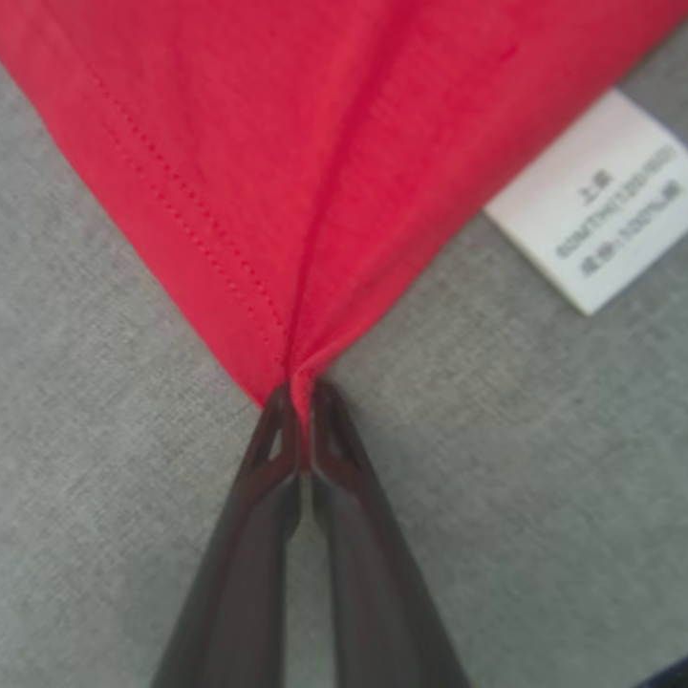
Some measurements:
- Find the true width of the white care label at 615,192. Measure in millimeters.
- 28 millimeters
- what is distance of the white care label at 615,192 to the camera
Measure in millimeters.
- 73 millimeters
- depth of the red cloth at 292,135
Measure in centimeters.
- 8.4 centimeters
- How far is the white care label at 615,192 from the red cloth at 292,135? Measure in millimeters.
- 55 millimeters
